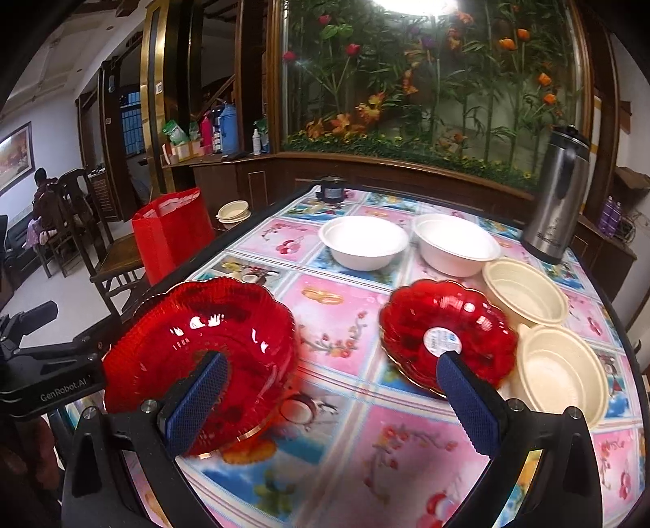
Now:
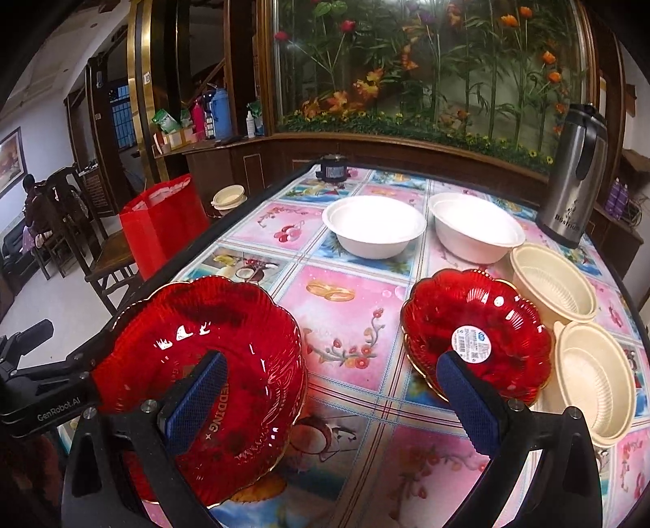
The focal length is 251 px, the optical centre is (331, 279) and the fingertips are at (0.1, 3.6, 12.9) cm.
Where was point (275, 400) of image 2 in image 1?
[271, 378]
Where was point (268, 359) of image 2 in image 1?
[268, 347]
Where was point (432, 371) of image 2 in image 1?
[406, 363]
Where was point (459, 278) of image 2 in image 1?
[434, 287]
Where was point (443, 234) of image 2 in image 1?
[425, 251]
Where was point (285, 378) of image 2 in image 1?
[281, 362]
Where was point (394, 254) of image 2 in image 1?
[379, 267]
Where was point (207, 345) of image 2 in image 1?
[215, 335]
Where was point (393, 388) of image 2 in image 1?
[371, 374]
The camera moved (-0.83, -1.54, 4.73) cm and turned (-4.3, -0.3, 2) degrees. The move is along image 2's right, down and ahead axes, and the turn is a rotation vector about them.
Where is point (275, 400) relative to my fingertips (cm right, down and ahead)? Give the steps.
In image 1: (271, 378)
Lens distortion: too large to triangulate
Depth ≈ 17.1 cm
Right of the camera ≈ -4.3 cm
Down from the camera ≈ 9.2 cm
Offset = (right, down, depth) − fingertips = (-4.3, 9.2, 17.1) − (0.1, 3.6, 12.9) = (-4.4, 5.6, 4.2) cm
Between the fingers? no
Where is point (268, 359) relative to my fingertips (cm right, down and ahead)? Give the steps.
In image 1: (268, 347)
Lens distortion: small
Corrected for the turn = (268, 347) rotated by (4.3, 0.3, -2) degrees = (273, 329)
Shift in y = 329 − 359 = -30 px
Pixels from centre = 329 − 279 = 50 px
Depth = (focal length × move down − pixels from centre × move ahead) ÷ shift = (251 × (-1.54) − 50 × 4.73) ÷ (-30) = (-386.54 − 236.5) ÷ (-30) = -623.04 ÷ (-30) = 20.8 cm
Right of the camera ≈ -5.6 cm
Down from the camera ≈ 7.1 cm
Offset = (right, down, depth) − fingertips = (-5.6, 7.1, 20.8) − (0.1, 3.6, 12.9) = (-5.7, 3.5, 7.9) cm
Between the fingers? no
